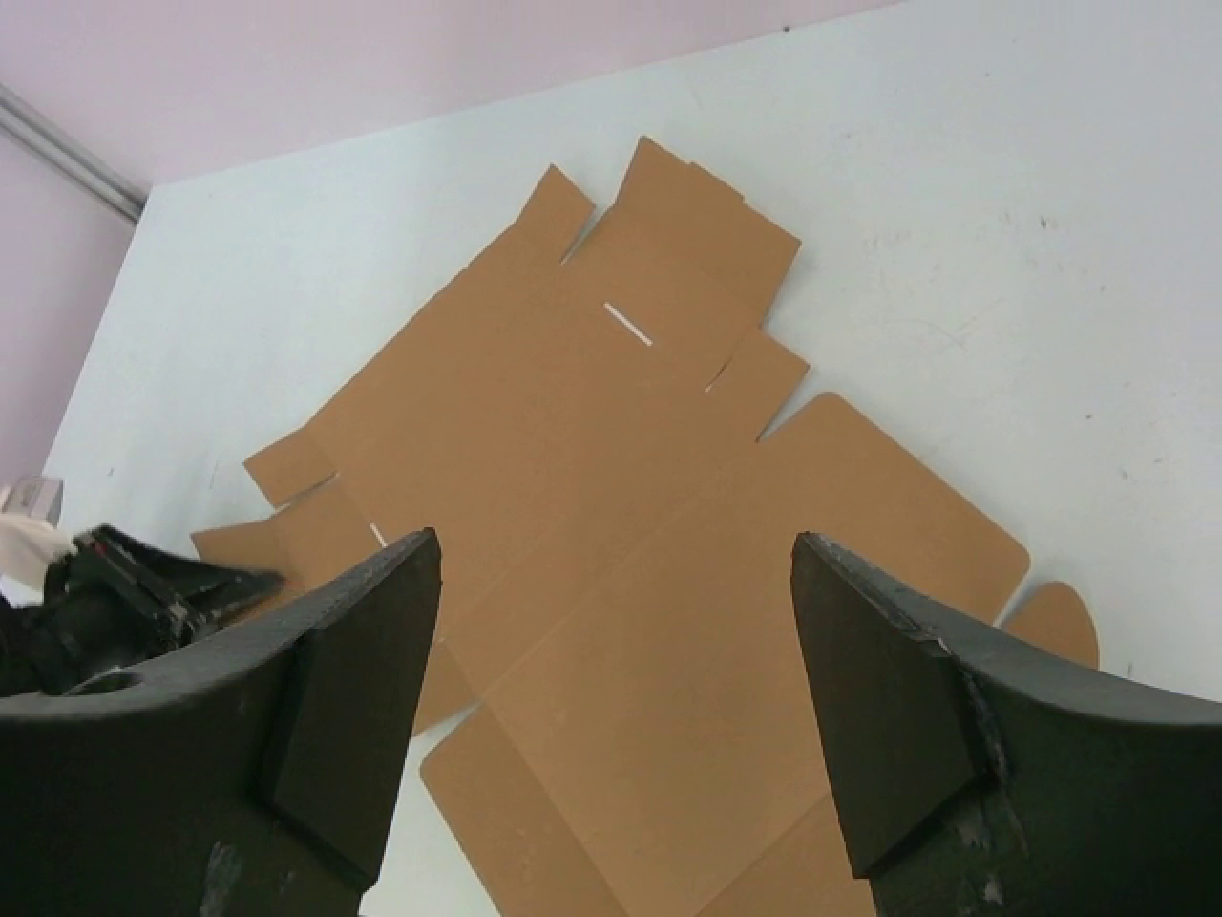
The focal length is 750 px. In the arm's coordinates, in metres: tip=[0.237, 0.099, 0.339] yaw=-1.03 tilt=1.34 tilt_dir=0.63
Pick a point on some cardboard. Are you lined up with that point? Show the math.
Cardboard: at (659, 726)
Spot straight below the gripper: (817, 713)
Error right in the picture ≈ -0.095 m
Error up in the picture ≈ -0.005 m
Picture right, in the arm's axes = (cos(yaw), sin(yaw)) = (cos(-1.03), sin(-1.03)) = (0.515, -0.857)
Picture up, in the arm's axes = (-sin(yaw), cos(yaw)) = (0.857, 0.515)
Move = error right × picture right + error up × picture up = -0.095 × (0.515, -0.857) + (-0.005) × (0.857, 0.515) = (-0.053, 0.079) m
Goal = tip + move = (0.237, 0.099) + (-0.053, 0.079) = (0.184, 0.178) m
Length of the move = √((-0.053)² + 0.079²) = 0.095 m
Lined up (within 0.02 m)? 0.095 ≥ 0.02, so no
